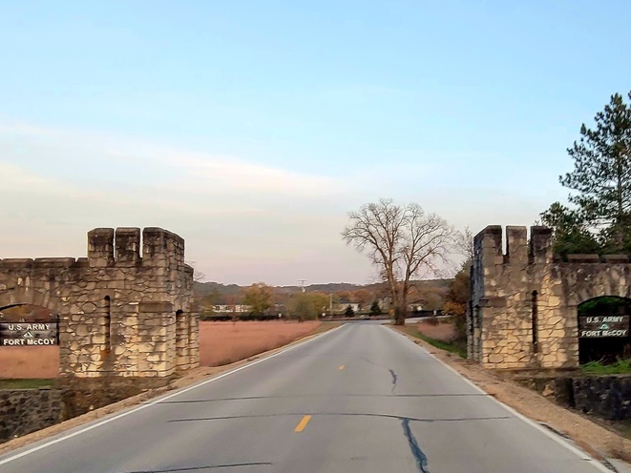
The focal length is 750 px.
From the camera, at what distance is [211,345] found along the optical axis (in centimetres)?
3910

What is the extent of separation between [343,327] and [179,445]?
63.8 metres

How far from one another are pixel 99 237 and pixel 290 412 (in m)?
9.27

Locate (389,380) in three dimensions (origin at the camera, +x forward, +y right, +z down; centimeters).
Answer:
(1952, 191, 373)

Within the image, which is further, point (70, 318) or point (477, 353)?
point (477, 353)

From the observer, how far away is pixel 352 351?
106ft

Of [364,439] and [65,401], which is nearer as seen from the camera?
[364,439]

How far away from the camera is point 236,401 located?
15.1 metres

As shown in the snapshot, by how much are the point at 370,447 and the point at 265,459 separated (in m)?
1.55

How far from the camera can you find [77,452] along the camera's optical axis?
10013 millimetres

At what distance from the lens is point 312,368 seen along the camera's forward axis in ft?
76.7

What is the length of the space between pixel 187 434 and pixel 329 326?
227 feet

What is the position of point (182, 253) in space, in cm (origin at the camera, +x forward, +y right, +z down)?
(2251, -400, 50)

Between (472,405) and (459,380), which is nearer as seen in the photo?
(472,405)

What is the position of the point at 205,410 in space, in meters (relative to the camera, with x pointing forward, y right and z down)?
(13.85, -2.04, 3.23)

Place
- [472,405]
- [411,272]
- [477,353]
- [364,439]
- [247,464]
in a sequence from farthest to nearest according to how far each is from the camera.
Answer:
1. [411,272]
2. [477,353]
3. [472,405]
4. [364,439]
5. [247,464]

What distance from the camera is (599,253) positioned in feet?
98.5

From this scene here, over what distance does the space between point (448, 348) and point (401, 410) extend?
81.1ft

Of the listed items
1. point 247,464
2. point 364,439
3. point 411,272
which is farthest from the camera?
point 411,272

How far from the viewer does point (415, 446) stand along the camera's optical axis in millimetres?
10113

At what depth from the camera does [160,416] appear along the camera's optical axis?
13.4 meters

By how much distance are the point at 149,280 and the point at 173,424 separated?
8.40 metres

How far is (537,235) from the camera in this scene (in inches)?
857
